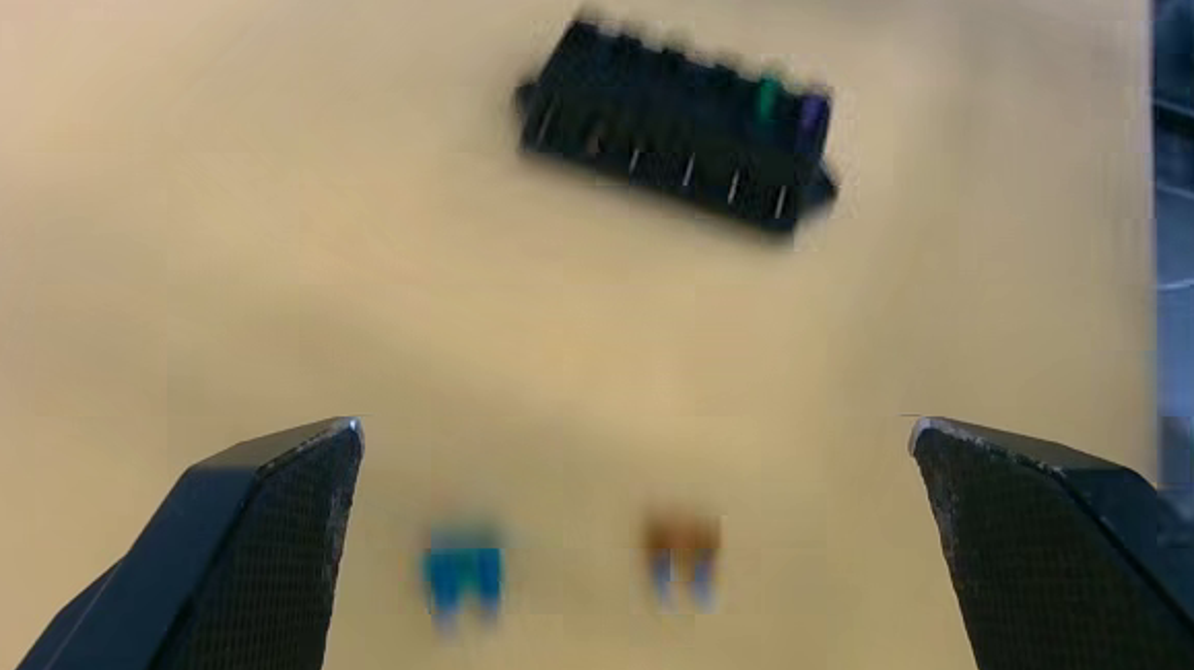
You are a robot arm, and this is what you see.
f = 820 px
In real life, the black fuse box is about 0.093 m long.
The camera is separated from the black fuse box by 0.244 m.
